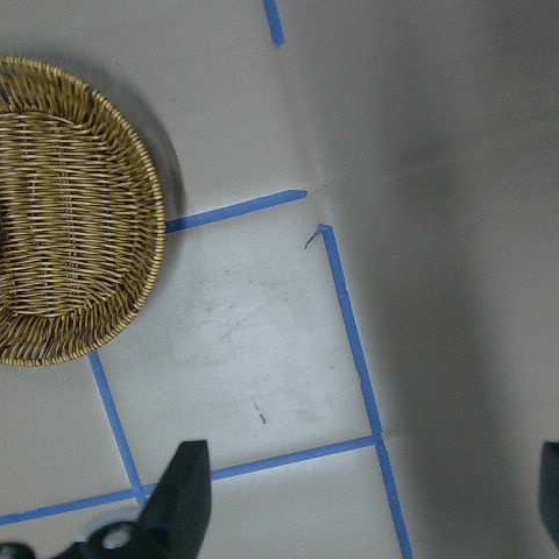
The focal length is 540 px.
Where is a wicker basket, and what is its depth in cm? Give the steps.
Position in the image: (42, 154)
Opposite edges: (53, 66), (53, 363)
Span in pixels = 363 - 66 = 297 px
True span ≈ 23.9 cm
Distance = focal length × true span / span in pixels = 540 × 23.9 / 297 = 43.5 cm
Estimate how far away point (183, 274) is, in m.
0.48
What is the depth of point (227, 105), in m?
0.45
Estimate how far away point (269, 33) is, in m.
0.44
